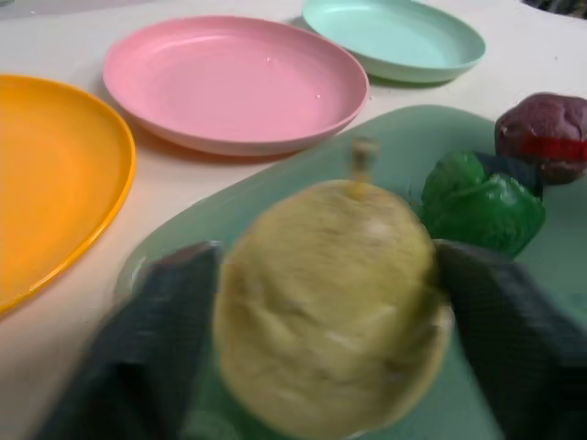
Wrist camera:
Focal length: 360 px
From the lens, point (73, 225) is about 184 mm away.
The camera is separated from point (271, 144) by 221 mm.
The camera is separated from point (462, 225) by 168 mm.
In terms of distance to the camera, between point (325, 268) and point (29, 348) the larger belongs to point (29, 348).
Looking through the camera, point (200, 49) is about 321 mm away.
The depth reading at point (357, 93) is 281 mm.
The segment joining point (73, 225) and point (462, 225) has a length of 192 mm.
